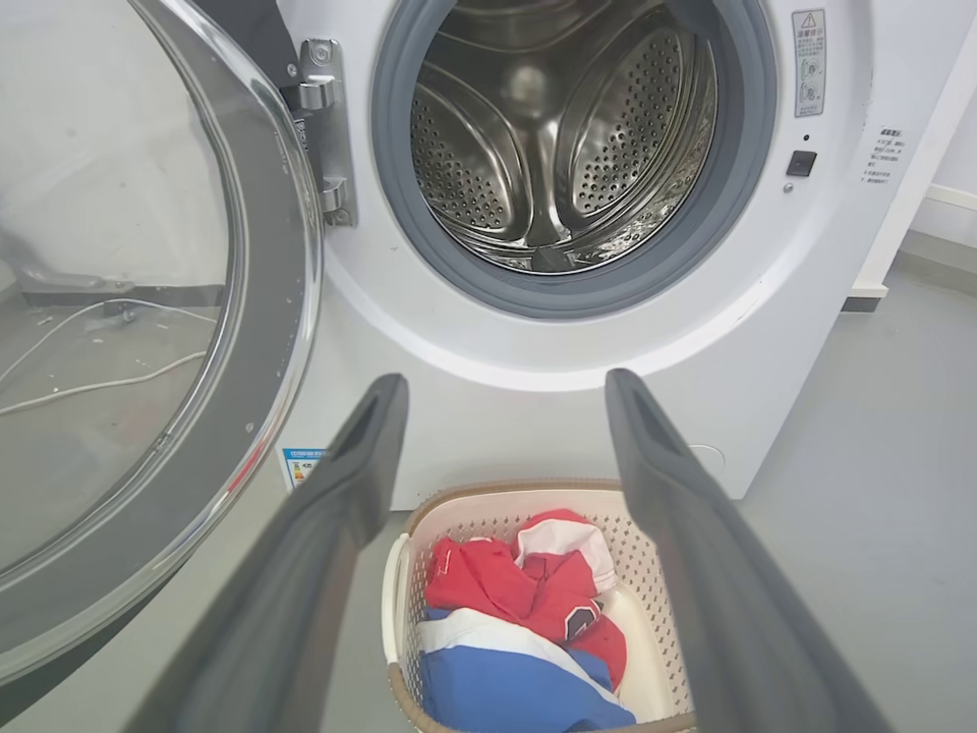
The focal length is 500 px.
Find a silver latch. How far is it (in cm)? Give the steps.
Location: (323, 100)
Endpoints: (317, 39), (333, 224)
Span in the image = √((333 − 317)² + (224 − 39)²) = 186 px
True span ≈ 14.0 cm
Depth = focal length × true span / span in the image = 500 × 14.0 / 186 = 37.6 cm
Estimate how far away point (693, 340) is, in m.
0.540
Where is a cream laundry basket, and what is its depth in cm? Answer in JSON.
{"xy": [485, 510], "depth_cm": 54.7}
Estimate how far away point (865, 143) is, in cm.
42.5
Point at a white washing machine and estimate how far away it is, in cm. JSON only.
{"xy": [657, 222], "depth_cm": 51.1}
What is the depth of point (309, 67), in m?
0.373
